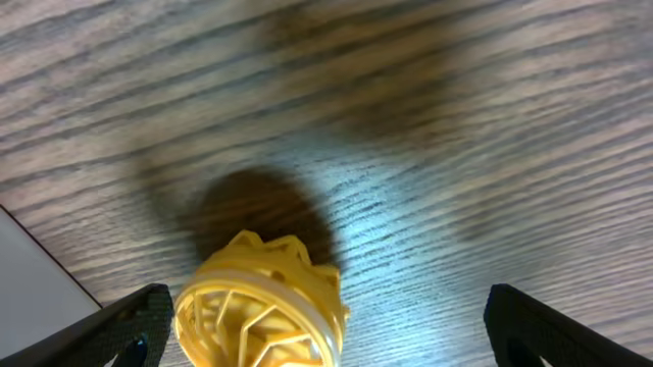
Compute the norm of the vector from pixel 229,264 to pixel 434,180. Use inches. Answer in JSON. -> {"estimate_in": 2.5}
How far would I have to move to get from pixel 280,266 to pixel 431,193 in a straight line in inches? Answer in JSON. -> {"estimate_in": 2.0}
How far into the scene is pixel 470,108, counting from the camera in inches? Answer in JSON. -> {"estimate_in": 3.5}
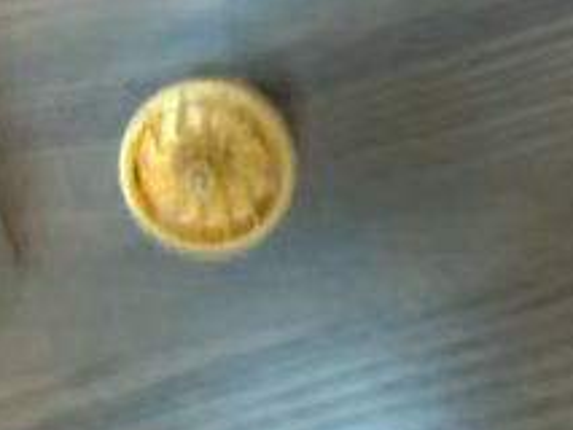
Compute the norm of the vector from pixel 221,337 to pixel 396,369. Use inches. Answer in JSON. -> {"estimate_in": 2.4}
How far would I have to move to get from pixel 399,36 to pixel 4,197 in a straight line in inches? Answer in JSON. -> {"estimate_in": 5.3}
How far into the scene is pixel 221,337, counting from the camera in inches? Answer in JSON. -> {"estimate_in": 11.5}
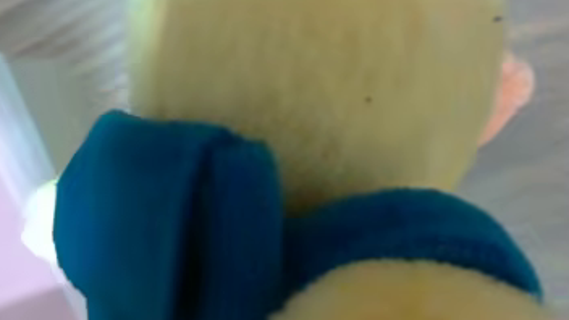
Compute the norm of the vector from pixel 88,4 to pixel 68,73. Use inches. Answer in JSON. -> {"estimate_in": 1.5}
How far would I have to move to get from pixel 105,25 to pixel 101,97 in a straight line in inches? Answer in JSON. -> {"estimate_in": 1.5}
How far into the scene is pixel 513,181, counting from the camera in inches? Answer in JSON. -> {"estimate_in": 11.7}
